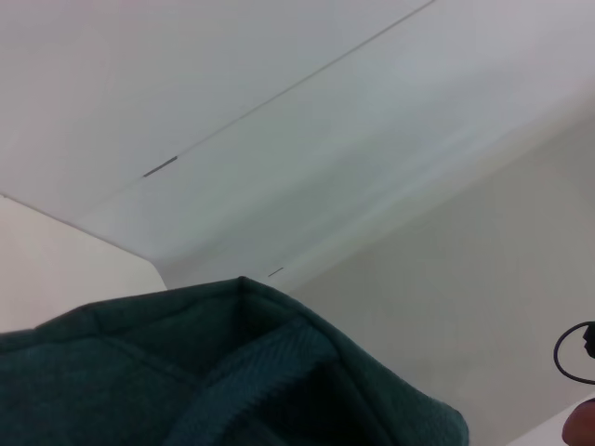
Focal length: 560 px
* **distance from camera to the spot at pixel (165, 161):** 62.0 cm.
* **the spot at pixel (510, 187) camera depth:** 140.1 cm.
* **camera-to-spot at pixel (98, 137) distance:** 52.3 cm.
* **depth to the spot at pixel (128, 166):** 59.3 cm.
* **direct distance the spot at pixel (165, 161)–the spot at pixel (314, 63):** 19.1 cm.
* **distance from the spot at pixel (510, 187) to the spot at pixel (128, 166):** 107.4 cm.
